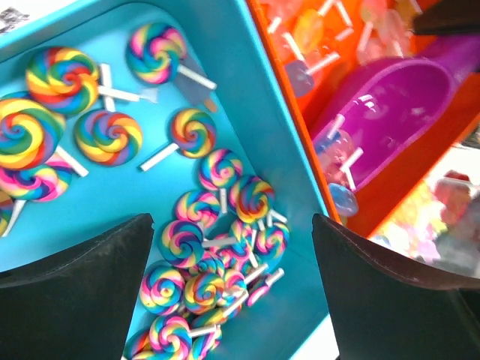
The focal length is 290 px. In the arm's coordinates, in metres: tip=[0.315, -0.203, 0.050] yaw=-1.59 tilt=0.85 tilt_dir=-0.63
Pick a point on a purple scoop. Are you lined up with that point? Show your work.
Purple scoop: at (391, 100)
Where the gripper would land if lowered vertically: (210, 210)
Gap right in the picture ≈ 0.111 m
Gap up in the picture ≈ 0.061 m
Picture right, in the arm's axes = (cos(yaw), sin(yaw)) = (cos(-1.59), sin(-1.59)) = (-0.019, -1.000)
Picture up, in the arm's axes = (-sin(yaw), cos(yaw)) = (1.000, -0.019)
Move = gap right × picture right + gap up × picture up = 0.111 × (-0.019, -1.000) + 0.061 × (1.000, -0.019) = (0.059, -0.112) m
Goal = tip + move = (0.315, -0.203) + (0.059, -0.112) = (0.374, -0.315) m
Length of the move = √(0.059² + (-0.112)²) = 0.127 m
Lined up (within 0.02 m)? 0.127 ≥ 0.02, so no
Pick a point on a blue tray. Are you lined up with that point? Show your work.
Blue tray: at (268, 330)
Where the gripper would land if lowered vertically: (210, 210)
Gap right in the picture ≈ 0.026 m
Gap up in the picture ≈ -0.077 m
Picture right, in the arm's axes = (cos(yaw), sin(yaw)) = (cos(-1.59), sin(-1.59)) = (-0.019, -1.000)
Picture up, in the arm's axes = (-sin(yaw), cos(yaw)) = (1.000, -0.019)
Move = gap right × picture right + gap up × picture up = 0.026 × (-0.019, -1.000) + (-0.077) × (1.000, -0.019) = (-0.077, -0.025) m
Goal = tip + move = (0.315, -0.203) + (-0.077, -0.025) = (0.238, -0.228) m
Length of the move = √((-0.077)² + (-0.025)²) = 0.081 m
Lined up (within 0.02 m)? 0.081 ≥ 0.02, so no
